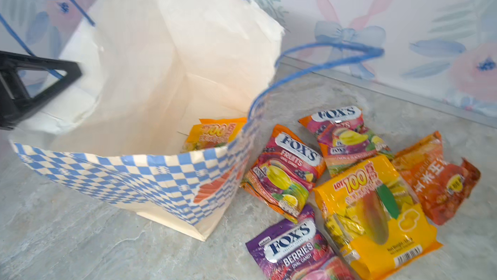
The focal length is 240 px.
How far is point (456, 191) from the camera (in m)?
0.37
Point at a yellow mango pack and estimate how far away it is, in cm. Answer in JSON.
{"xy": [382, 233], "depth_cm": 37.1}
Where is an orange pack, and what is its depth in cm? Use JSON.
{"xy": [441, 181], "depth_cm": 37.7}
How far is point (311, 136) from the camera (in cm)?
51.2
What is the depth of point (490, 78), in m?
0.45
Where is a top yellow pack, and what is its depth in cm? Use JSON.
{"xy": [215, 133], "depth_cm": 45.6}
